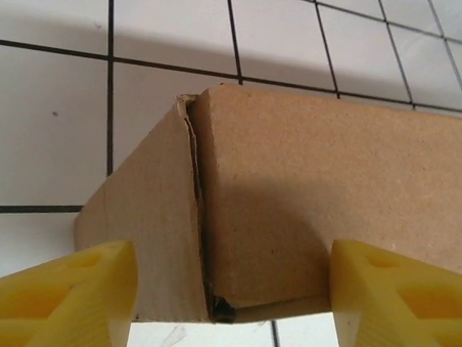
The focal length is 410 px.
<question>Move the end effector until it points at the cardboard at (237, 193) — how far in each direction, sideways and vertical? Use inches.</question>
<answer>right by 0.1 / up by 0.6</answer>
